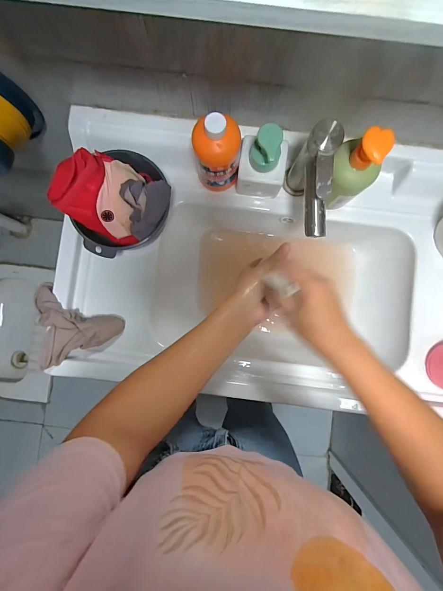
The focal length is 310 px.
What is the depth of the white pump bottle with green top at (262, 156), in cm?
48.1
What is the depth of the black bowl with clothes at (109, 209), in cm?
48.8
